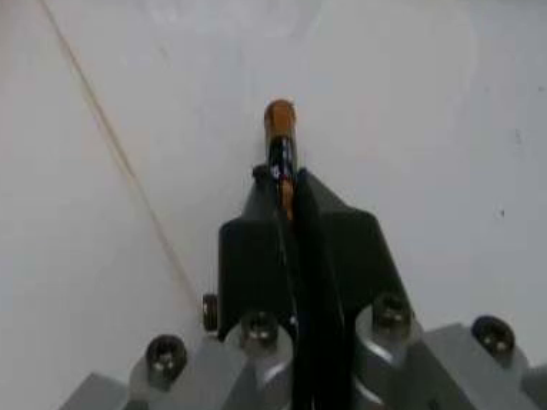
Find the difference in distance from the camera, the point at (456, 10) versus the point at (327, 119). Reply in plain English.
From the viewpoint, the point at (456, 10) is farther than the point at (327, 119) by approximately 1.8 inches.
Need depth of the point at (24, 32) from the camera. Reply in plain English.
The distance from the camera to the point at (24, 32) is 6.2 inches.
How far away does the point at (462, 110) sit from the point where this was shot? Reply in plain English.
Relative to the camera, the point at (462, 110) sits at a depth of 6.3 inches.
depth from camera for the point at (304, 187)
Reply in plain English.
In this image, the depth of the point at (304, 187) is roughly 4.9 inches.
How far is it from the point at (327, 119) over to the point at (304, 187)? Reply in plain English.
Measured point to point, the point at (327, 119) and the point at (304, 187) are 1.2 inches apart.
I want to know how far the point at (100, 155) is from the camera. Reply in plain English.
From where the picture was taken, the point at (100, 155) is about 5.1 inches away.
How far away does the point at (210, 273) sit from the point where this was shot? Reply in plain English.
From where the picture was taken, the point at (210, 273) is about 4.5 inches away.
